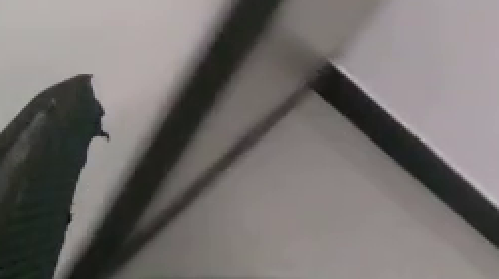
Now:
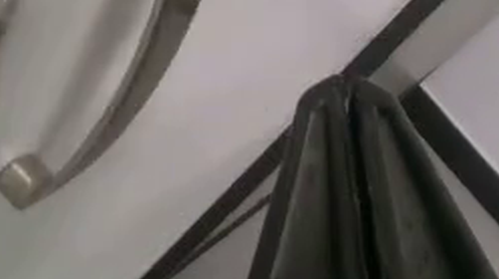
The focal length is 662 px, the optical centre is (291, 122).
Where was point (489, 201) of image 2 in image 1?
[412, 164]
